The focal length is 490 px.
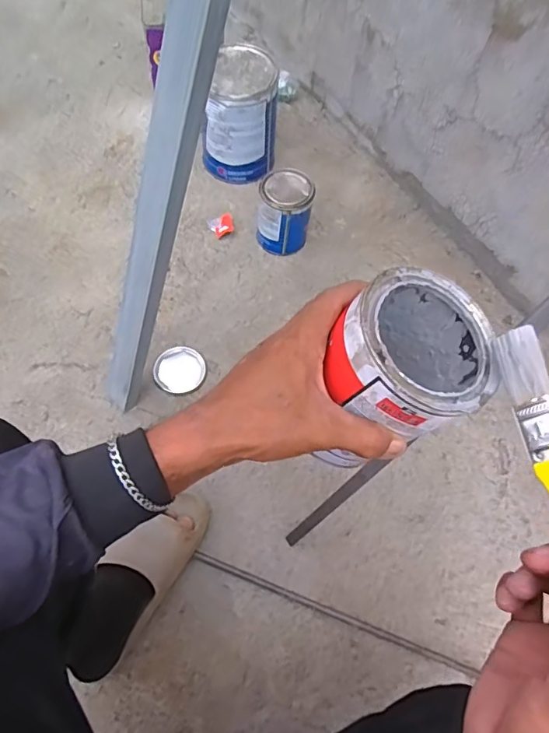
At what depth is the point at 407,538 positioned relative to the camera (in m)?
0.788

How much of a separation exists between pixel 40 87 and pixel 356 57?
27.96 inches

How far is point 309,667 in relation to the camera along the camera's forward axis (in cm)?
70.2

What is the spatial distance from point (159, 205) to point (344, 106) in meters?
0.765

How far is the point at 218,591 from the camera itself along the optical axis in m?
0.737

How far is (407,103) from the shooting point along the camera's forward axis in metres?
0.961

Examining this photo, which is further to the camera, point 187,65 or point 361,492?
point 361,492

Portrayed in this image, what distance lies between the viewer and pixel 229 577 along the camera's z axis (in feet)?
2.444

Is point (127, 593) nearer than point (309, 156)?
Yes

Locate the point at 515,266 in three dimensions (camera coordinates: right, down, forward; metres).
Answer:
(0.464, -0.192, 0.947)

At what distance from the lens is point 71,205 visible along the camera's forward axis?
3.343 feet

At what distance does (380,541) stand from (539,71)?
0.744 meters

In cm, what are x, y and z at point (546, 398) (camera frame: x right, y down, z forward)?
(15.7, 1.8, 28.6)

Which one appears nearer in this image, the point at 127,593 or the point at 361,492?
the point at 127,593

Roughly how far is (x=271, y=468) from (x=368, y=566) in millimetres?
214

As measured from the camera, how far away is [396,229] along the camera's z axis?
105.5cm

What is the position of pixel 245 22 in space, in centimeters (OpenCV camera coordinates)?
(-7.4, -87.2, 125.2)

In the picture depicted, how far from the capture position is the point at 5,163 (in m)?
1.059

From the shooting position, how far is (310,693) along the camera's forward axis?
0.686m

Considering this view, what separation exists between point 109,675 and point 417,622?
1.469 feet

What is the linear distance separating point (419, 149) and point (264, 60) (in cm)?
34.7

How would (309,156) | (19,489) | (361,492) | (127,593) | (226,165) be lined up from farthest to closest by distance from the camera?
(309,156), (226,165), (361,492), (127,593), (19,489)

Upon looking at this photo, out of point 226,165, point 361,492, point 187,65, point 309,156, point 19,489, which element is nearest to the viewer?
point 19,489
